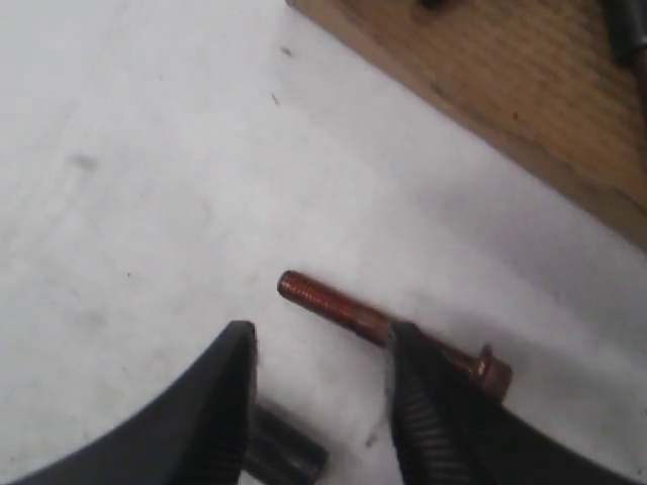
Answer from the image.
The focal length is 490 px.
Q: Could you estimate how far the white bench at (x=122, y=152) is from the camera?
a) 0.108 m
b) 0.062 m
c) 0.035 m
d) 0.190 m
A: d) 0.190 m
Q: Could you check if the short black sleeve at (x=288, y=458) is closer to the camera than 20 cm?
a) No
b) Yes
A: b) Yes
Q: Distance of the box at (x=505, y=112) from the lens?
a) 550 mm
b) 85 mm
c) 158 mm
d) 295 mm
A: c) 158 mm
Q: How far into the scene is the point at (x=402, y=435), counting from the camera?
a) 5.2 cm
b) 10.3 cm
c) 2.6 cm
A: b) 10.3 cm
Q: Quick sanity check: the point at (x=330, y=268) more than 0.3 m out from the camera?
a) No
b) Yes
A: a) No
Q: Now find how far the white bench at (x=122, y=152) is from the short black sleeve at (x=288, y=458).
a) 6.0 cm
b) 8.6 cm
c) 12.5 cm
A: c) 12.5 cm
